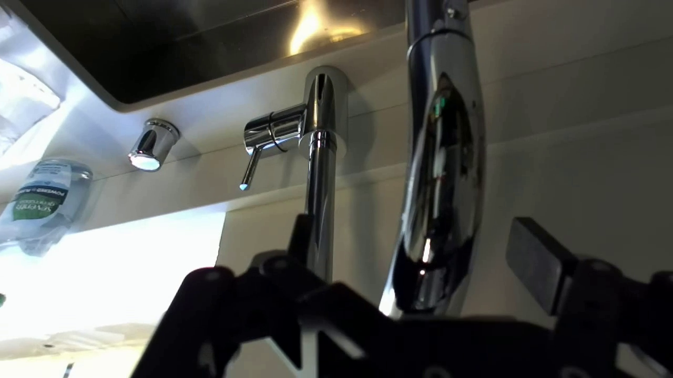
1. From the camera's point of view, which is nearer: the handle at column 251, row 168 or point column 63, row 124?
the handle at column 251, row 168
2. Is point column 177, row 279 nearer the camera than point column 255, row 48 is?
no
3. Please compare point column 174, row 137 and point column 546, row 236 and say which is nearer to the camera.
point column 546, row 236
4. How far would I have to move to get from point column 174, row 137 to point column 255, row 48 in a straight line? Measure in centimeters.
about 16.9 centimeters
5. Distance, the handle at column 251, row 168 to point column 63, row 124? Measure in centimeters.
about 30.5 centimeters
